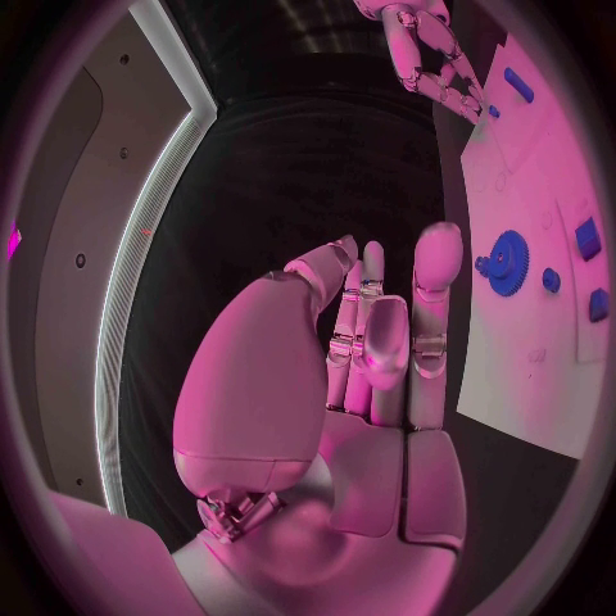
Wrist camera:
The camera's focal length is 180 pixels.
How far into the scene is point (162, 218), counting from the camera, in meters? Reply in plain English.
The z-distance from the camera to point (162, 218) is 0.849 m.
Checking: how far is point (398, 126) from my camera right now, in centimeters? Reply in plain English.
Point (398, 126) lies at roughly 61.4 cm from the camera.
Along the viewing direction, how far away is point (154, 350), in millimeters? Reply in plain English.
The camera sees point (154, 350) at a depth of 700 mm.
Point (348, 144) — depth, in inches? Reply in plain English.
The range from the camera to point (348, 144) is 25.2 in.
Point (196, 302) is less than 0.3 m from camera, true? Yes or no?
No
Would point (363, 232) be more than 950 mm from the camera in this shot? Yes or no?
No
